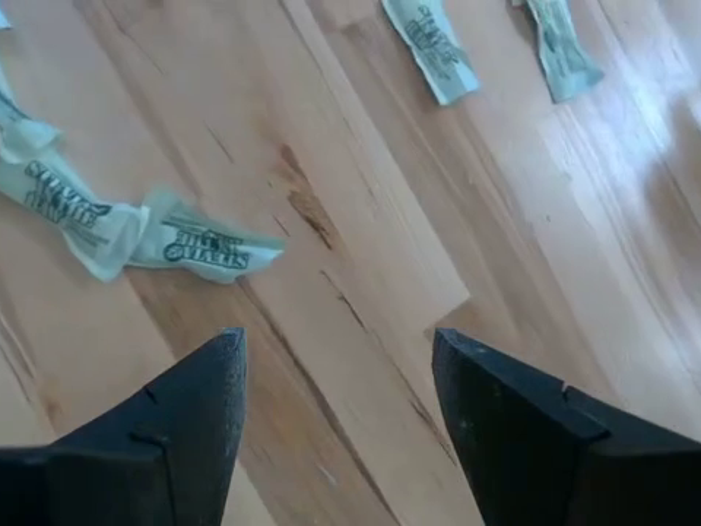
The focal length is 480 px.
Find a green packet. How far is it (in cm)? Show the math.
Location: (194, 243)
Edges: (146, 227), (275, 257)
Span in the image = √((275 − 146)² + (257 − 227)²) = 132 px
Real span ≈ 5.3 cm
Depth = focal length × real span ÷ span in the image = 480 × 5.3 ÷ 132 = 19.3 cm
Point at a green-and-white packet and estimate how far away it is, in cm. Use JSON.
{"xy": [444, 53], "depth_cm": 23.9}
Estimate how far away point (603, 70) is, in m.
0.273
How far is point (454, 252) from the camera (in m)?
0.231
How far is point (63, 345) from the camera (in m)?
0.176
